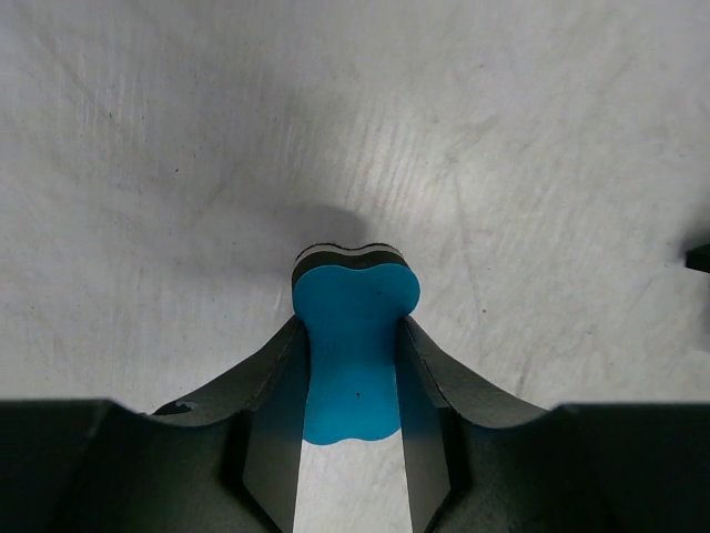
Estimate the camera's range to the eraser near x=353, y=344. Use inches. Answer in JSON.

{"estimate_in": 5.6}

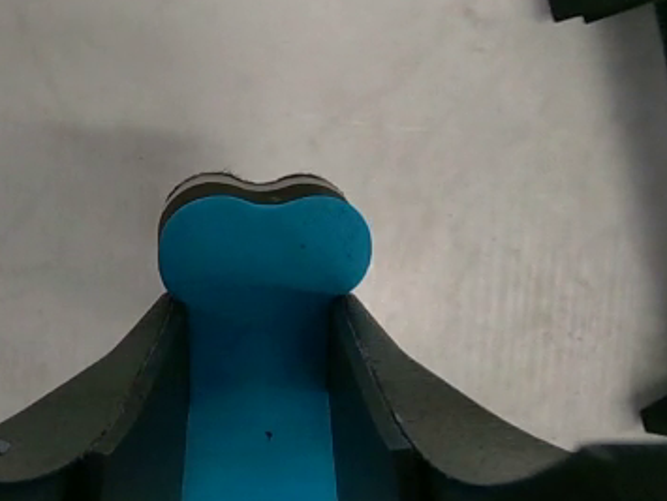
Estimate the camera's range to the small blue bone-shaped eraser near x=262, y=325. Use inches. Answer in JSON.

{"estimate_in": 5.5}

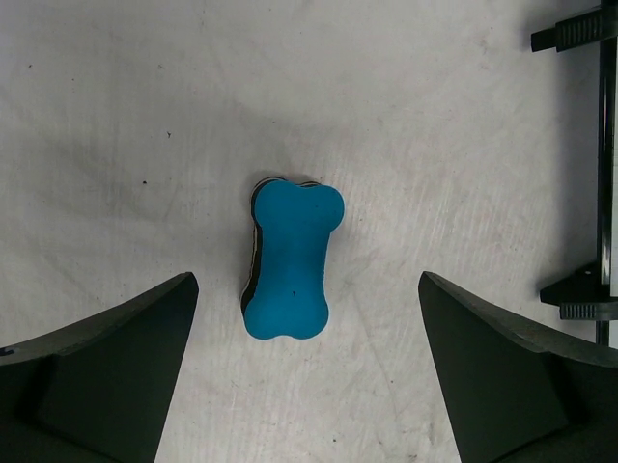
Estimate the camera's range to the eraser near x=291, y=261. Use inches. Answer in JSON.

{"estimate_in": 6.4}

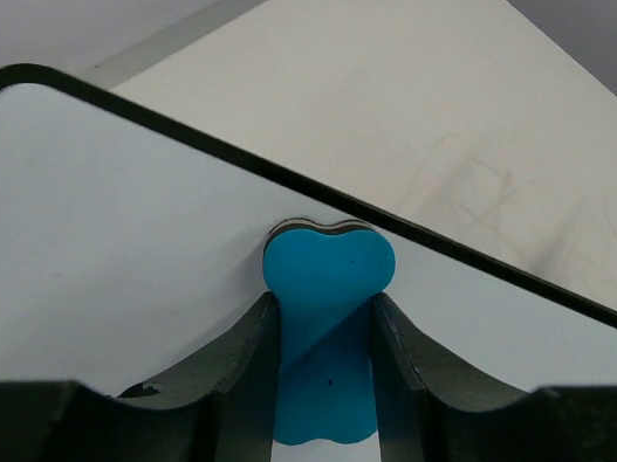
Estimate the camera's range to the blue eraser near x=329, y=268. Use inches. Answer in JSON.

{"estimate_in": 5.3}

